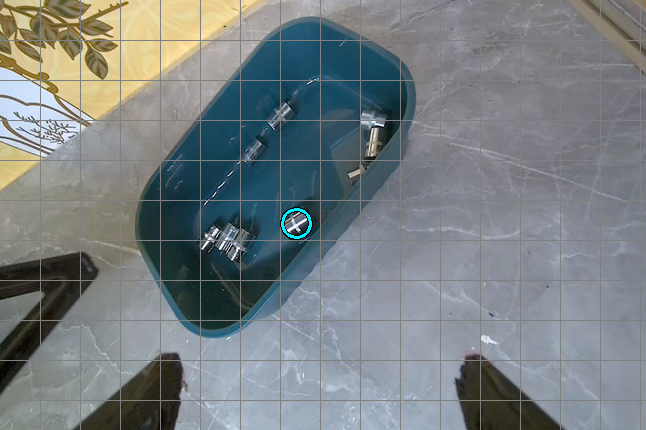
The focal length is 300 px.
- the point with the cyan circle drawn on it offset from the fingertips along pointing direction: 7.0 inches
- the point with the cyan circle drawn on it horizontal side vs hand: Left
